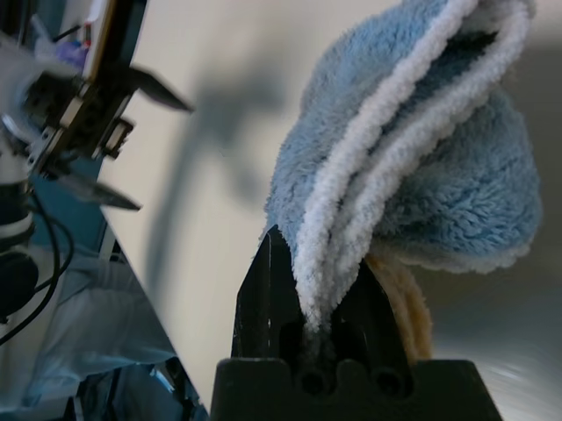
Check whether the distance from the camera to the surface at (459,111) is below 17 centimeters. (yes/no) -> Yes.
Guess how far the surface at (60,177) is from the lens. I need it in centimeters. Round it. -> Around 24 centimeters.
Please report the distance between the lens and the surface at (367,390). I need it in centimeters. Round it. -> Around 6 centimeters.
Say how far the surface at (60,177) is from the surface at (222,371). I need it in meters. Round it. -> Around 0.23 meters.
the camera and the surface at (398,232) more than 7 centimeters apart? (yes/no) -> Yes.
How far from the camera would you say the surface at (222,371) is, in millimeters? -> Around 62 millimeters.
